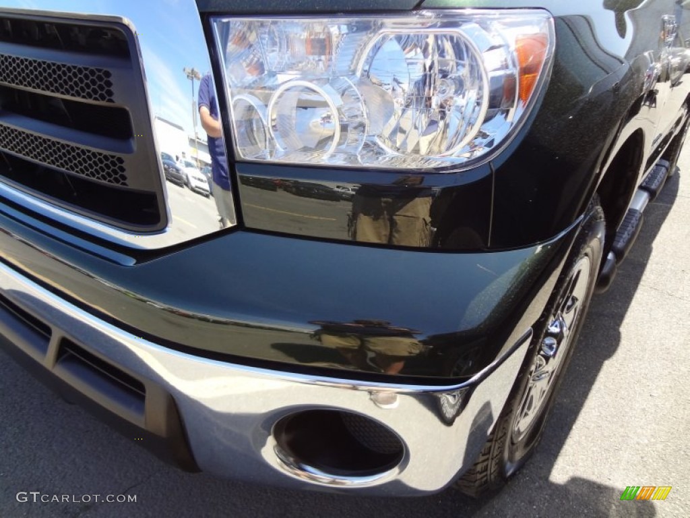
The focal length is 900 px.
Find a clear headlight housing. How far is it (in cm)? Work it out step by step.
Pixel: (381, 87)
Endpoints: (227, 95), (544, 73)
Span in pixels = sqrt((544 - 227)^2 + (95 - 73)^2) = 318 px
Physical span: about 53.3 cm
Depth = focal length * physical span / span in pixels = 900 * 53.3 / 318 = 150.8 cm
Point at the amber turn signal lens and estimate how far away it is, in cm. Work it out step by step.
Pixel: (529, 62)
Endpoints: (523, 103), (534, 34)
Span in pixels = sqrt((534 - 523)^2 + (103 - 34)^2) = 70 px
Physical span: about 11.4 cm
Depth = focal length * physical span / span in pixels = 900 * 11.4 / 70 = 146.6 cm
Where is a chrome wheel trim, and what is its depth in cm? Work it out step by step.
Pixel: (552, 349)
Endpoints: (517, 442), (587, 257)
Span in pixels = sqrt((587 - 517)^2 + (442 - 257)^2) = 198 px
Physical span: about 43.3 cm
Depth = focal length * physical span / span in pixels = 900 * 43.3 / 198 = 196.8 cm
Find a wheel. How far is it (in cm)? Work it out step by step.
Pixel: (542, 364)
Endpoints: (484, 494), (602, 210)
Span in pixels = sqrt((602 - 484)^2 + (494 - 210)^2) = 308 px
Physical span: about 64.8 cm
Depth = focal length * physical span / span in pixels = 900 * 64.8 / 308 = 189.4 cm
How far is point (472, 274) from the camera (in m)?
1.49
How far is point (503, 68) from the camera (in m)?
1.48
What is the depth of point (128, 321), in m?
1.59
